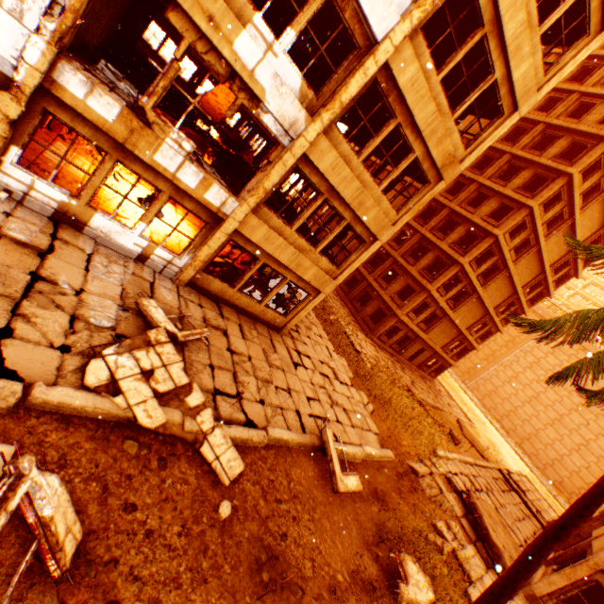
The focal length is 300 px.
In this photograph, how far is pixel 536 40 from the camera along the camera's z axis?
349 inches

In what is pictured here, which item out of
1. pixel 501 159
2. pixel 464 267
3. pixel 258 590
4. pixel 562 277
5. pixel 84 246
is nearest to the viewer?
pixel 258 590

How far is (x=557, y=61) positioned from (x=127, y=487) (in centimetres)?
1586

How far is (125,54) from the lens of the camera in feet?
43.2

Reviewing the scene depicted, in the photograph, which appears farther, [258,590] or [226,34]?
[226,34]

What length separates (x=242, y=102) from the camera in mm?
7438

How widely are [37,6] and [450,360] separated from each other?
37050mm

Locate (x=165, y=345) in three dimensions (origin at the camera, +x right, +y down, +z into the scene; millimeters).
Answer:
(-3173, 1021, 7027)

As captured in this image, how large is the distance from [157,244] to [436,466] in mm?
14760

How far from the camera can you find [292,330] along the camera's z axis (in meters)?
14.6

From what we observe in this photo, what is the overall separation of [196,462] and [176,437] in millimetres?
635

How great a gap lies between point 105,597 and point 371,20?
11.6 metres

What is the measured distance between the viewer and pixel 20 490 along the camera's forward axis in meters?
2.86

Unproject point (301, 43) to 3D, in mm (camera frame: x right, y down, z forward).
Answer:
(-36, -19831, 23203)

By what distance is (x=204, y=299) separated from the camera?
10.5 metres

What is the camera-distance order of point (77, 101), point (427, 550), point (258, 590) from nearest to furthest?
point (258, 590)
point (77, 101)
point (427, 550)

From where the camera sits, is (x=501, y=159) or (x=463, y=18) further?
(x=501, y=159)

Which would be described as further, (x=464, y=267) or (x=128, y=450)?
(x=464, y=267)

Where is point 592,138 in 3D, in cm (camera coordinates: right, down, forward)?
(2057, -1161, 2141)

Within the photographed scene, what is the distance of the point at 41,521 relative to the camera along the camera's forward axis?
3.15m

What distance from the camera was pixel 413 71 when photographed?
26.8 feet

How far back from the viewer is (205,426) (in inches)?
255

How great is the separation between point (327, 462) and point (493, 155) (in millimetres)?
28767
